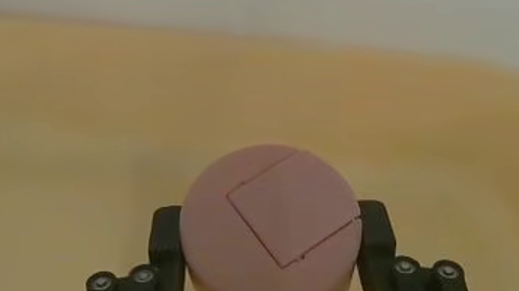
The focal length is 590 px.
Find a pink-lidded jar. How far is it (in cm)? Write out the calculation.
Position in the image: (269, 215)
Opposite edges: (183, 247), (359, 247)
Span in the image = 359 - 183 = 176 px
Real span ≈ 4.7 cm
Distance from the camera = focal length × real span / span in the image = 590 × 4.7 / 176 = 15.8 cm
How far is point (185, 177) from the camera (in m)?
0.313
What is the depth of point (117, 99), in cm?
30.6
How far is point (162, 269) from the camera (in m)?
0.156
